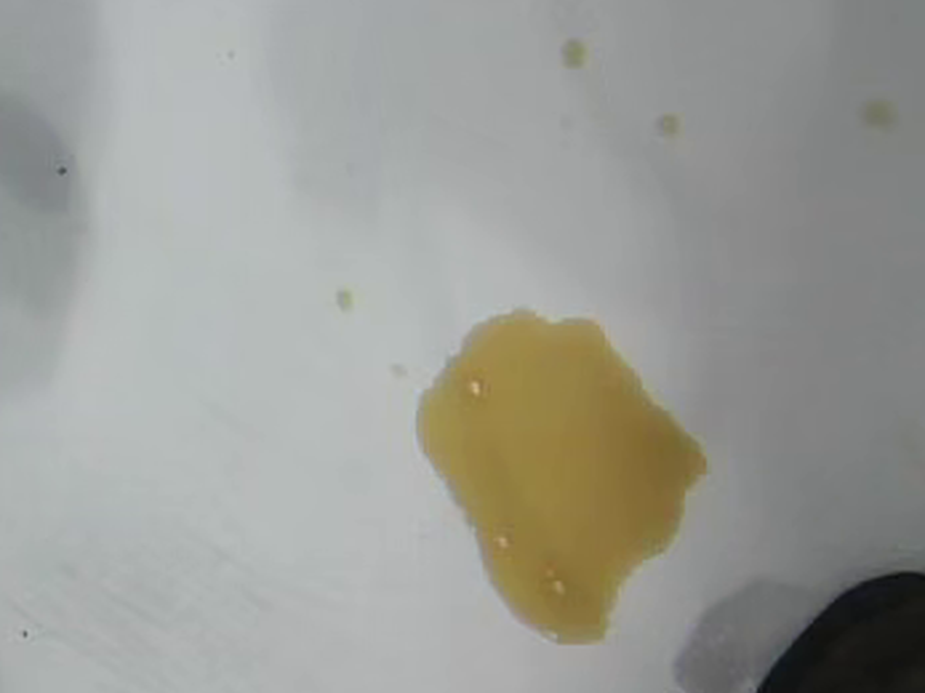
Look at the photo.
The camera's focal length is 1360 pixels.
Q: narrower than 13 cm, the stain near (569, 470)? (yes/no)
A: Yes
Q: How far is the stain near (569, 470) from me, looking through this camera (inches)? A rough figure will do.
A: I'd say 12 in.
